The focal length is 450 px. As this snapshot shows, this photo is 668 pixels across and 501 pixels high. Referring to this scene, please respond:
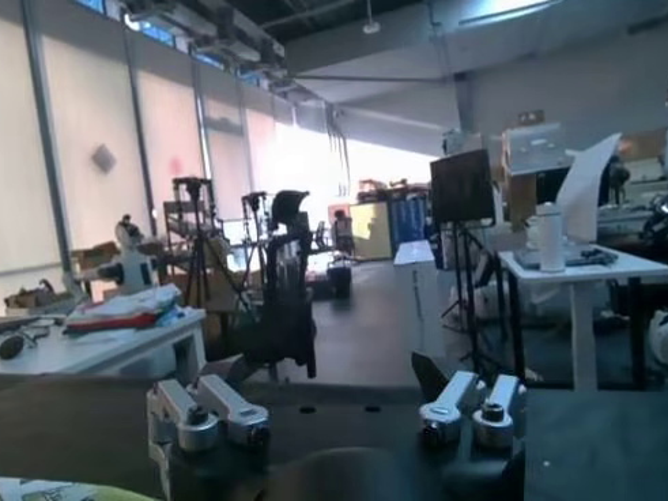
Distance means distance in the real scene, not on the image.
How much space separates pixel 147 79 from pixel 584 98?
602.9 centimetres

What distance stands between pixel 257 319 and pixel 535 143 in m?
5.482

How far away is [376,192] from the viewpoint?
23.424 feet

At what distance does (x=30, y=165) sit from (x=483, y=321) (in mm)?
4090

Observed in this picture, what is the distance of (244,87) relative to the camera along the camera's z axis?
22.221 ft

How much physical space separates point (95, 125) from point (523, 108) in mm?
5883

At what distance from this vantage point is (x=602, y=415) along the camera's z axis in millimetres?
515

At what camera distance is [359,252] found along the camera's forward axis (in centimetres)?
715.9

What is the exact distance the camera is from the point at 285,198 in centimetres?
209.6

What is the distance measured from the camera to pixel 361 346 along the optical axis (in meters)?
3.395

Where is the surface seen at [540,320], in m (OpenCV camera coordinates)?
(1.509, 0.514, 3.349)

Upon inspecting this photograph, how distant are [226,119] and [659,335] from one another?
217.98 inches

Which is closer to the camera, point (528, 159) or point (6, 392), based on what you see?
point (6, 392)

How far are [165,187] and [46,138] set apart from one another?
145.9 cm

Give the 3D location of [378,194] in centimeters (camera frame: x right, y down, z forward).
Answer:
(69.3, -88.7, 713.5)

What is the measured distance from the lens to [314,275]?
5.321 m

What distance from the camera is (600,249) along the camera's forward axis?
151.3cm

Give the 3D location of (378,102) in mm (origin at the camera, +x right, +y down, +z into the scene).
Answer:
(689, -2307, 7086)

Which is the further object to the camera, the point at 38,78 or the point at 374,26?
the point at 374,26

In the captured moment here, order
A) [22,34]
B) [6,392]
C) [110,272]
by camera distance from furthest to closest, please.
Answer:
[22,34], [110,272], [6,392]

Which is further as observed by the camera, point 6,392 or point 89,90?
point 89,90

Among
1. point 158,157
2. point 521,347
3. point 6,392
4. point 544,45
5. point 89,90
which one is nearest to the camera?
point 6,392

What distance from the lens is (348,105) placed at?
7153 mm
